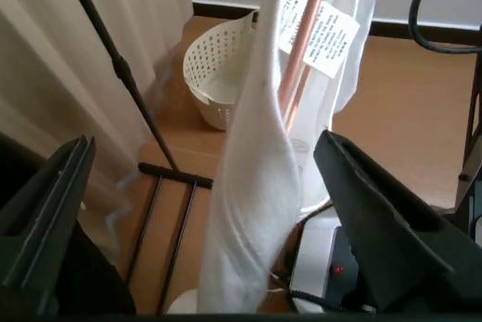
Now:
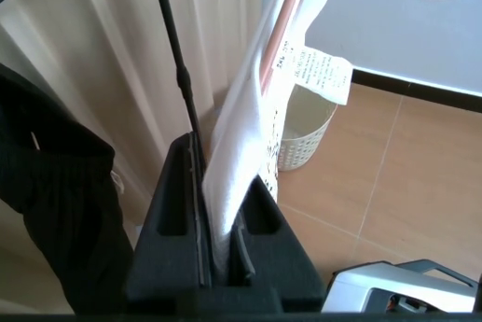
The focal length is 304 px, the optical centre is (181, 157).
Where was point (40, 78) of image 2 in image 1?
out of view
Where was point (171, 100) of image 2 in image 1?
[111, 83]
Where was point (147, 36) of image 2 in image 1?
[68, 22]
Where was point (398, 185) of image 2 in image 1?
[345, 122]
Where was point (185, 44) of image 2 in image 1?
[113, 20]
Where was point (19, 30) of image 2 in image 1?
out of view
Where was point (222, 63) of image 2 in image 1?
[157, 30]
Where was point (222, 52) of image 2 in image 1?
[154, 19]
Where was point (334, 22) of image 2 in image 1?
out of view
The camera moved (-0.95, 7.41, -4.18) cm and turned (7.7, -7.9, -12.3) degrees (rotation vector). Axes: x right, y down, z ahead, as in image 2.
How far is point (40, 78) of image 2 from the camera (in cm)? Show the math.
Match in image 1: out of view, so can't triangulate
Estimated depth ≈ 65.6 cm
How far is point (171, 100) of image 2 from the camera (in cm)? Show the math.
Match in image 1: (111, 83)
Lens distortion: small
Corrected for the turn = (111, 83) rotated by (-7.7, 7.9, 12.3) degrees = (167, 118)
Parallax in y = 118 - 100 = 18 px
Pixels from centre = 118 - 157 = -39 px
Depth = (focal length · move down - pixels from centre · move ahead) / parallax = (304 · 7.41 - (-39) · (-4.18)) / 18 = (2252.64 - 163.02) / 18 = 2089.62 / 18 = 116.1 cm
